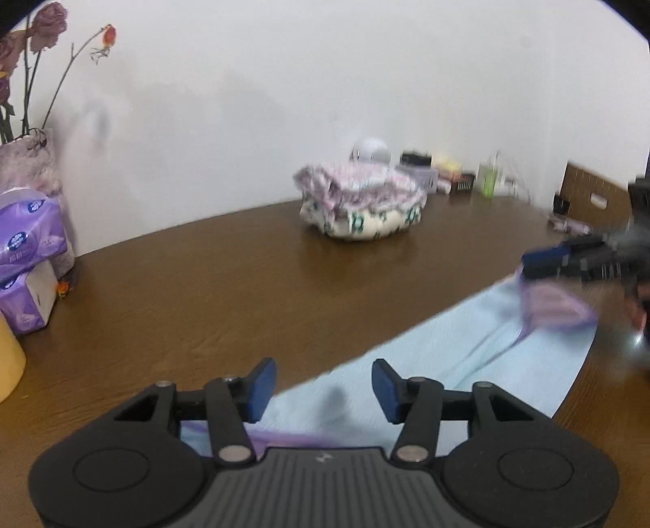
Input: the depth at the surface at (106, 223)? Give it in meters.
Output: 0.43m
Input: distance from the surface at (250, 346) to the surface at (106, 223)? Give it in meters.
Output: 0.42m
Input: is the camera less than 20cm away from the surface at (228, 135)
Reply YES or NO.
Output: NO
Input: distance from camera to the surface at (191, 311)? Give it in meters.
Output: 0.27m
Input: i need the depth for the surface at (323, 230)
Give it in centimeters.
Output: 41cm
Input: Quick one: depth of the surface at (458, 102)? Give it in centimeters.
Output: 71cm
